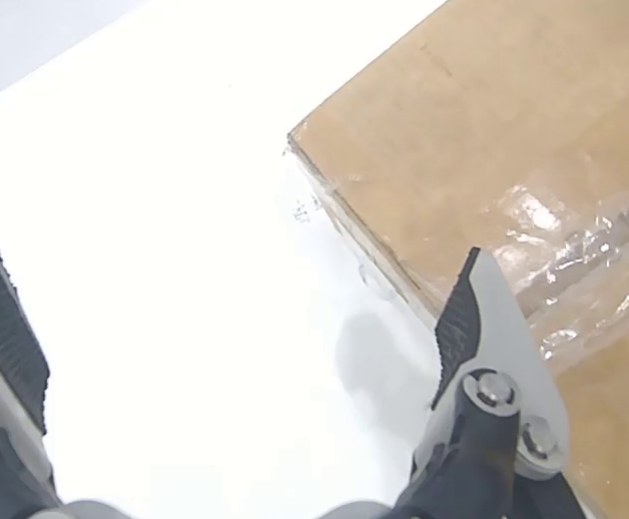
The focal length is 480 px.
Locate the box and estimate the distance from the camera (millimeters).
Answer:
(535, 47), 213 millimeters

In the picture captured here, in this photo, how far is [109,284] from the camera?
402mm

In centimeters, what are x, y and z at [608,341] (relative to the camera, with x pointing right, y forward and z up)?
(10.5, 18.8, -2.9)

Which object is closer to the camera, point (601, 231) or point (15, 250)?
point (601, 231)

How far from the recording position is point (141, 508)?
0.362 meters

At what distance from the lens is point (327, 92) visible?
0.403 m

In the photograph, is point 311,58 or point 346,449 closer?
point 346,449

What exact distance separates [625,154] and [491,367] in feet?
0.485

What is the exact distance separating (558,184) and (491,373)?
0.135 metres

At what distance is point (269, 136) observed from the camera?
40.5cm

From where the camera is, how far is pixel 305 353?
36.9 cm

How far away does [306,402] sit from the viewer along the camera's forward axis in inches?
14.30

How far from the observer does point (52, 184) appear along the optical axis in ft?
1.408

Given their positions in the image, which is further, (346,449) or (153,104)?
(153,104)

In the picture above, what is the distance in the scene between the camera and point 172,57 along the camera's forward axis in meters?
0.434

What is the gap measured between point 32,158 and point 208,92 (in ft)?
0.644

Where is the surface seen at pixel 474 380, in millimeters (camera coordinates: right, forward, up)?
(28, 93, -22)

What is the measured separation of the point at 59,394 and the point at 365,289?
0.904 ft
